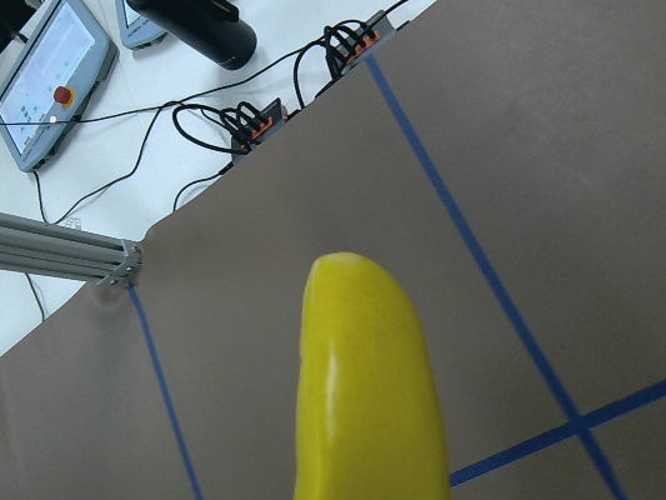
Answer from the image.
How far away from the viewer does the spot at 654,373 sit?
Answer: 42.9 cm
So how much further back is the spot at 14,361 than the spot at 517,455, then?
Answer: 36.6 cm
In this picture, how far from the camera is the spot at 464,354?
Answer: 50.2 cm
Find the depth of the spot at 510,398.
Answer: 47.7 cm
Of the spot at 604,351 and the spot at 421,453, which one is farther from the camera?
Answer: the spot at 604,351
